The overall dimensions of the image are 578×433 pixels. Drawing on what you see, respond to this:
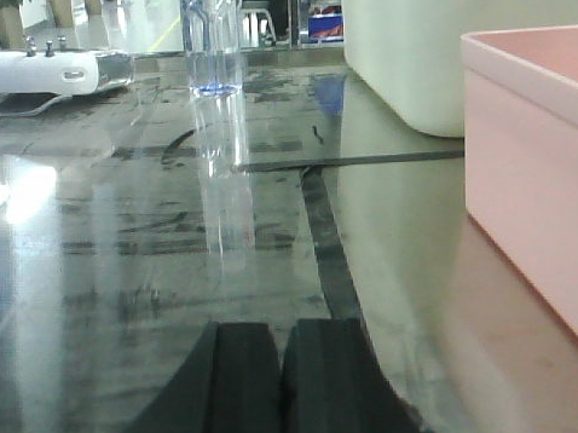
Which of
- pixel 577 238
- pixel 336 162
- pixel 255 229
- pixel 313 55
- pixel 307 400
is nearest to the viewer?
pixel 307 400

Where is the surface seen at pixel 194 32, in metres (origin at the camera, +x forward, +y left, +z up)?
(0.621, 0.099, 0.192)

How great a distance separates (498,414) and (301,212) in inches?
7.35

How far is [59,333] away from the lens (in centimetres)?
26.0

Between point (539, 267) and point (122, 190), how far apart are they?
268 mm

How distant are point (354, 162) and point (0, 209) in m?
0.24

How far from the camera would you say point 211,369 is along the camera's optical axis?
9.3 cm

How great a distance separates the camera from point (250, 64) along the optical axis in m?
0.79

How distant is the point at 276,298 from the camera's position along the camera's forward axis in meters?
0.28

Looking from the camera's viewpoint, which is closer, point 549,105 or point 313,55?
point 549,105

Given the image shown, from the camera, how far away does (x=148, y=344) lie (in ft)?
0.82

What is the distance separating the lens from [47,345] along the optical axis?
0.25 m

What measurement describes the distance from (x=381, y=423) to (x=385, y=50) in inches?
19.13

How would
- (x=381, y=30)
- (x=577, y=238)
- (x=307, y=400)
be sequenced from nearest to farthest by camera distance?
(x=307, y=400)
(x=577, y=238)
(x=381, y=30)

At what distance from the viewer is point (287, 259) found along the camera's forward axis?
31.6 cm

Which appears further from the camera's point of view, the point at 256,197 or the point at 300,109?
the point at 300,109

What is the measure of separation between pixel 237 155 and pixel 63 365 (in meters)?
0.26

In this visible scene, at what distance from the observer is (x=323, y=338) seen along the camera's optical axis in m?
0.10

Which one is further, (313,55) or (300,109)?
(313,55)

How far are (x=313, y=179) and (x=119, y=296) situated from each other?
0.18 metres

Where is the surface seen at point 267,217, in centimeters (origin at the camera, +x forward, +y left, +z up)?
(36.5, 1.3, 0.0)

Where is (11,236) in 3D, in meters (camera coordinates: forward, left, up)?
(0.348, 0.162, -0.012)

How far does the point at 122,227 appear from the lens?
0.36 m
